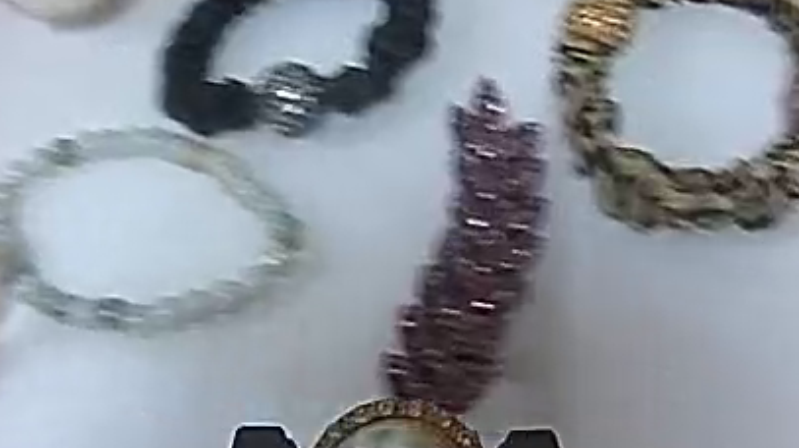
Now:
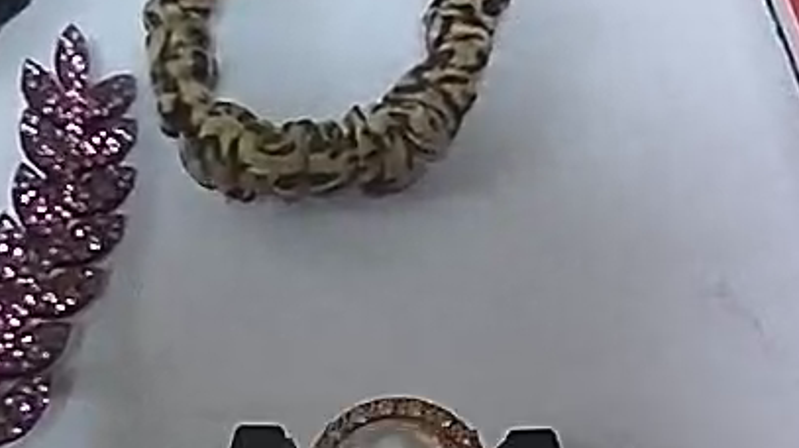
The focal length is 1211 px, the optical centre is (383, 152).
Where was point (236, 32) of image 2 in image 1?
[625, 93]
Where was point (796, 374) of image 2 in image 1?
out of view
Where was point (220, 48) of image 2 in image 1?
[616, 105]
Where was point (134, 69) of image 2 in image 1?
[543, 118]
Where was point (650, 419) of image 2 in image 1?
out of view
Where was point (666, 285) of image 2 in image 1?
out of view
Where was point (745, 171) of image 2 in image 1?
out of view
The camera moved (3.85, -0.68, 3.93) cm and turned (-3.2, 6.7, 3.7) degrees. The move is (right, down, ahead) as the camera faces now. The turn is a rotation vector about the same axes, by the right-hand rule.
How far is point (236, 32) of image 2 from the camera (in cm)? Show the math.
In image 1: (625, 93)
Lens distortion: small
Corrected for the turn = (625, 93) rotated by (3.2, -6.7, -3.7) degrees = (475, 16)
Disparity in x = 475 - 236 = 239 px
Pixels from centre = 475 - 383 = 92 px
Depth = (focal length * move right - pixels from centre * move ahead) / disparity = (1211 * 3.85 - 92 * 3.93) / 239 = (4662.35 - 361.56) / 239 = 4300.79 / 239 = 18.0 cm
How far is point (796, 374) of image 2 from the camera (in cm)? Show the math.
In image 1: out of view, so can't triangulate
Depth ≈ 13.1 cm
